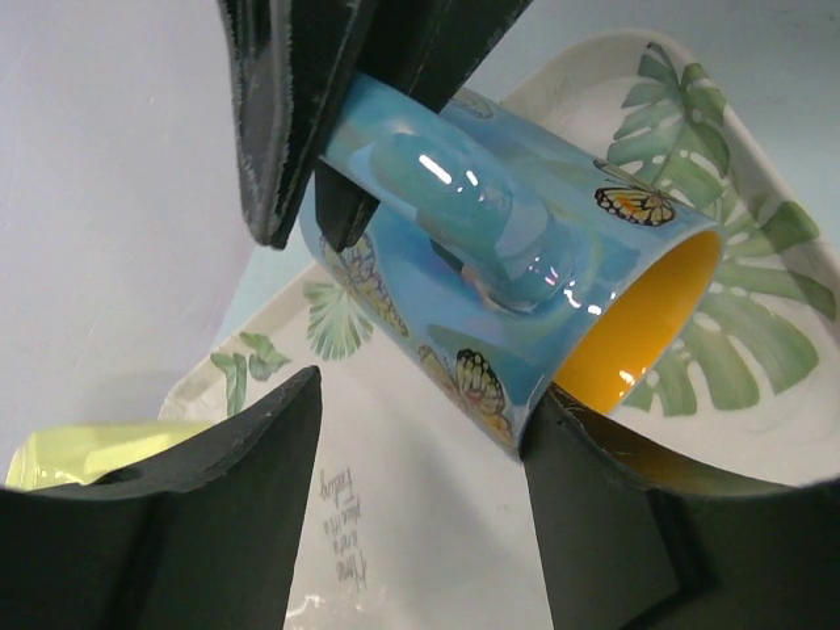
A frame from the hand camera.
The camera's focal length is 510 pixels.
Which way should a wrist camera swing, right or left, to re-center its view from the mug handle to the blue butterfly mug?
Right.

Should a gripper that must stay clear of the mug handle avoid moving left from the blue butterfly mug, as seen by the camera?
Yes.

